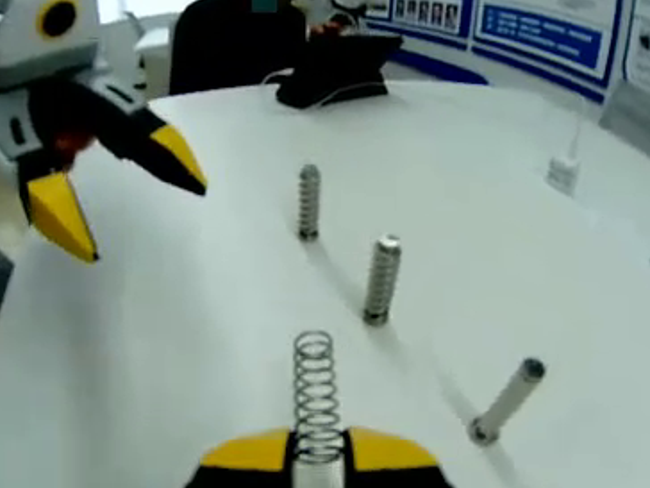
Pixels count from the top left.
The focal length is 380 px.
Q1. Distance between the spot at <465, 479> and the bare pin at <508, 399> please
A1. Approximately 4.6 centimeters

Q2. Compute the depth of the spot at <540, 281> in camera coordinates.
A2. Approximately 26.1 centimeters

Q3. Which is nearer to the camera, would you say: the spot at <618, 263> or the bare pin at <508, 399>?
A3. The bare pin at <508, 399>

Q4. Order the spot at <268, 320> and the spot at <465, 479> by distance to the camera: which is closest?
A4. The spot at <465, 479>

